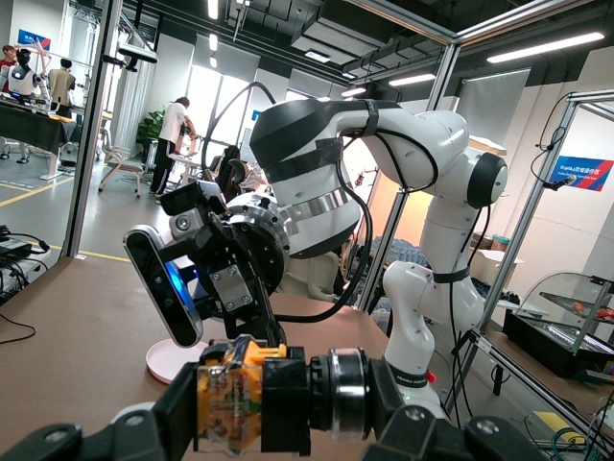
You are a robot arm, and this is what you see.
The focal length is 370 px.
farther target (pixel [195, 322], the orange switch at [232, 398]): pixel [195, 322]
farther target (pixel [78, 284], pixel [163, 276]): pixel [78, 284]
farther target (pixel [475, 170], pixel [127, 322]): pixel [127, 322]
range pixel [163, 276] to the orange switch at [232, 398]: 20.0 cm
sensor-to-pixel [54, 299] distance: 102.9 cm
